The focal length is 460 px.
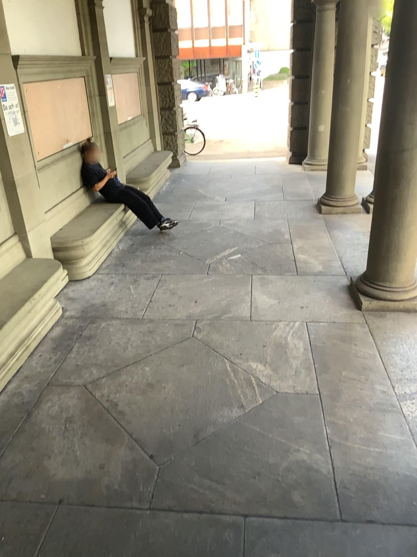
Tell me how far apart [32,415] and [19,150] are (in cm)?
235

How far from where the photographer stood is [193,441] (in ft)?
9.29

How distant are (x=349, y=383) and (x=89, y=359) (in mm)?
2001

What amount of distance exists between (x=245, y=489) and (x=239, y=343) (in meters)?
1.45

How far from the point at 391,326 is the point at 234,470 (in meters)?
2.06

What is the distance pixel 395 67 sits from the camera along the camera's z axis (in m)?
3.72

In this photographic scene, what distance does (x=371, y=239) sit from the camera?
162 inches

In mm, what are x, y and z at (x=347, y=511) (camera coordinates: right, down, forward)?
(712, 1214, 2352)

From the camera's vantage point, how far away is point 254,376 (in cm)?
341

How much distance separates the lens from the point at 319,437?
2.83 meters

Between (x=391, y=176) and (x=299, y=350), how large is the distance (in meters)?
1.63

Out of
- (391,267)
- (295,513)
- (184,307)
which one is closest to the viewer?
(295,513)

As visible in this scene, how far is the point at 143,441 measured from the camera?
9.33ft

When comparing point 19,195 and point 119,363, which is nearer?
point 119,363

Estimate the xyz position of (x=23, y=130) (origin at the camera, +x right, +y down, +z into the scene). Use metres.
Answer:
(-1.66, -1.28, 4.18)

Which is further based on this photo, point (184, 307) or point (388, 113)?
point (184, 307)

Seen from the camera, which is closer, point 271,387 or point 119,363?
point 271,387

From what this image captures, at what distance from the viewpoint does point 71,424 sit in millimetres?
3008

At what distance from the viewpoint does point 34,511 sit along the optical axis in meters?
2.42

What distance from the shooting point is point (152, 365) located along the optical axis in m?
3.58

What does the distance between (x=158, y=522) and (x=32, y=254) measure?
297 cm

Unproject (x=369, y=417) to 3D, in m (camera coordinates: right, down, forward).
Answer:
(1.04, 0.93, 2.96)

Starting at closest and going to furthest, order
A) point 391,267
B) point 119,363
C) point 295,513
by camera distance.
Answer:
point 295,513
point 119,363
point 391,267
